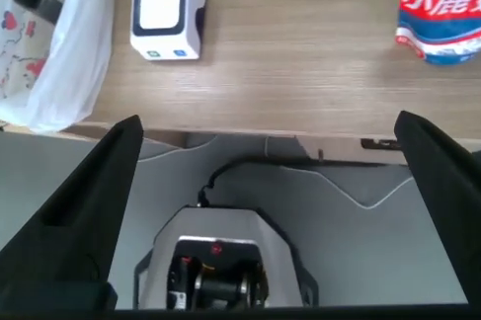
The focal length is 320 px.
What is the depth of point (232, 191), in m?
1.206
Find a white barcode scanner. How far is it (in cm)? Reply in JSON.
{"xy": [166, 14], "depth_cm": 45.9}
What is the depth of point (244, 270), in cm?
102.3
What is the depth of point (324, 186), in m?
1.130
